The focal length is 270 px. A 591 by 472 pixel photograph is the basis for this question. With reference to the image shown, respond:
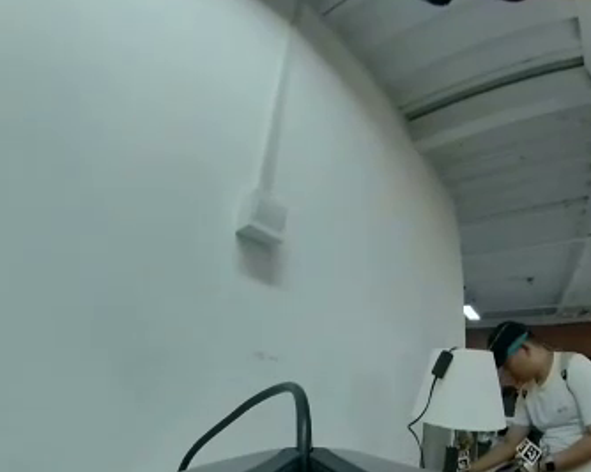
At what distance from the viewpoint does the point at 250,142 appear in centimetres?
59.9

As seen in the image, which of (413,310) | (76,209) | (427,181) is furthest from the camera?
(427,181)

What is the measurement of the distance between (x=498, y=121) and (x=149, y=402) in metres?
1.874

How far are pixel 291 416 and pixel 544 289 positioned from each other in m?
4.829

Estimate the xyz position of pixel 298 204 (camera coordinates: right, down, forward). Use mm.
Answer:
(6, -76, 654)

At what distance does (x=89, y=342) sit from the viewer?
281mm

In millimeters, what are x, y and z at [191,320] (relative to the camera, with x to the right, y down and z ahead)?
(-164, 126, 390)

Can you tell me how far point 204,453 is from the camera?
316mm

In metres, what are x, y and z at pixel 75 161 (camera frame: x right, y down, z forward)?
(-0.313, -0.127, 0.340)

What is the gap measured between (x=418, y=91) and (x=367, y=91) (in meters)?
0.457

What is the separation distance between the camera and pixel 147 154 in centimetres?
42.4

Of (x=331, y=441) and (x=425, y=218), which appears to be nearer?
(x=331, y=441)

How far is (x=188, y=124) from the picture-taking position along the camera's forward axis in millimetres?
498

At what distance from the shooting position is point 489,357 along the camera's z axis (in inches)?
17.56

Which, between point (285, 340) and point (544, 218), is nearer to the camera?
point (285, 340)

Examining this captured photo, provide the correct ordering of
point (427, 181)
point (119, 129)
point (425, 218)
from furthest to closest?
1. point (427, 181)
2. point (425, 218)
3. point (119, 129)

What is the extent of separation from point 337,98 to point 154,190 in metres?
0.797

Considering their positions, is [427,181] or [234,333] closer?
[234,333]

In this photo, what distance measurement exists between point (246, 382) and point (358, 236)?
0.557 metres

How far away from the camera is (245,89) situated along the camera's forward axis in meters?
0.639

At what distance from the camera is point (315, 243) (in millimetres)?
662

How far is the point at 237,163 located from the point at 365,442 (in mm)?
796

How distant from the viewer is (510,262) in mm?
2866
